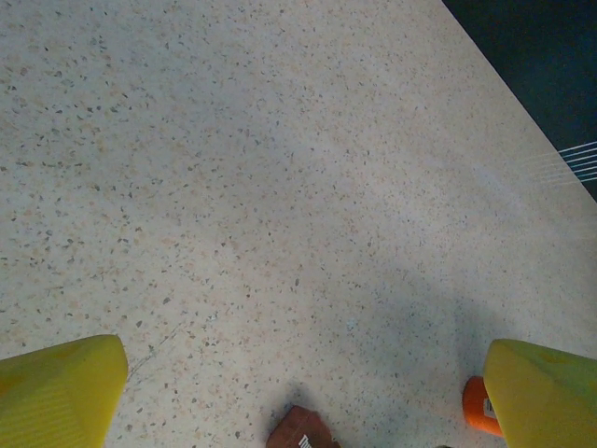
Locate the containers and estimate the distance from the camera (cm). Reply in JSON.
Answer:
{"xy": [302, 430], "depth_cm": 23.1}

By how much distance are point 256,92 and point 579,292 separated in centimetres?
67.0

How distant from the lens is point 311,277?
27.7cm

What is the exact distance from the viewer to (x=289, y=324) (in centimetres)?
26.0

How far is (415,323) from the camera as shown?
34.6cm

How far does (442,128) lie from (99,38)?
1.155ft

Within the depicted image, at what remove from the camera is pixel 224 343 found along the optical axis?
229 millimetres

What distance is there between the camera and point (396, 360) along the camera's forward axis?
32.4 cm

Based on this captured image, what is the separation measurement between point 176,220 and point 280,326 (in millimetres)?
102

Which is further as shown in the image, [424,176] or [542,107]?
[542,107]

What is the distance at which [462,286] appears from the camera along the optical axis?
402 millimetres

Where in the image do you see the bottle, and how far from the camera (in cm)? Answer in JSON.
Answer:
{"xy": [475, 406], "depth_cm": 36.4}

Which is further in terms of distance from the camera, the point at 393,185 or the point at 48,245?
the point at 393,185

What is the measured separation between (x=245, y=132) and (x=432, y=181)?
0.227 metres

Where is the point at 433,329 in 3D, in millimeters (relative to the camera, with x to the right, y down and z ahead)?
(135, 105, 361)

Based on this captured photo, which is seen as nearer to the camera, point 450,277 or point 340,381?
point 340,381

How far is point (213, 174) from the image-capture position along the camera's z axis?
23.9cm

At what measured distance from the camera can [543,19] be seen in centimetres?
44.8

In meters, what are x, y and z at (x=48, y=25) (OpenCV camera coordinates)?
(-0.134, -0.106, 0.192)
